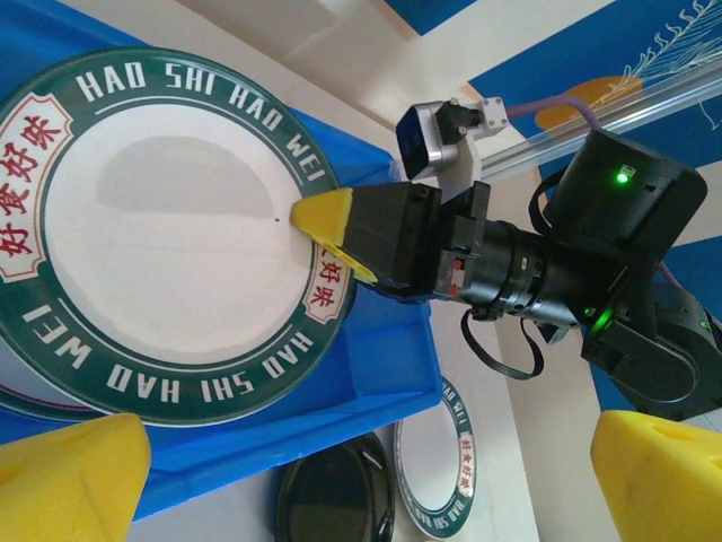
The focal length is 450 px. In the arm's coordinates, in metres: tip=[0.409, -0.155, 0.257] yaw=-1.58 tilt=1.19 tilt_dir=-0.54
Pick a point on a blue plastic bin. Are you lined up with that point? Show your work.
Blue plastic bin: at (372, 361)
Where the gripper would land if lowered straight down: (10, 475)
Offset right in the picture: about 0.258 m
Offset up in the picture: about 0.107 m
Picture right, in the arm's axes = (cos(yaw), sin(yaw)) = (cos(-1.58), sin(-1.58)) = (-0.009, -1.000)
Picture up, in the arm's axes = (-sin(yaw), cos(yaw)) = (1.000, -0.009)
Move = offset right * picture right + offset up * picture up = 0.258 * (-0.009, -1.000) + 0.107 * (1.000, -0.009) = (0.105, -0.259) m
New position = tip + move = (0.409, -0.155) + (0.105, -0.259) = (0.514, -0.414) m
Distance to move = sqrt(0.105^2 + (-0.259)^2) = 0.279 m
Lined up (within 0.02 m)? 0.279 >= 0.02, so no
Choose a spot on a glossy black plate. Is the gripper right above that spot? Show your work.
Glossy black plate: at (333, 503)
Where the gripper would land if lowered straight down: (10, 475)
Offset right in the picture: about 0.240 m
Offset up in the picture: about -0.015 m
Picture right, in the arm's axes = (cos(yaw), sin(yaw)) = (cos(-1.58), sin(-1.58)) = (-0.009, -1.000)
Picture up, in the arm's axes = (-sin(yaw), cos(yaw)) = (1.000, -0.009)
Move = offset right * picture right + offset up * picture up = 0.240 * (-0.009, -1.000) + (-0.015) * (1.000, -0.009) = (-0.017, -0.240) m
New position = tip + move = (0.409, -0.155) + (-0.017, -0.240) = (0.392, -0.395) m
Distance to move = sqrt((-0.017)^2 + (-0.240)^2) = 0.241 m
Lined up (within 0.02 m)? 0.241 >= 0.02, so no
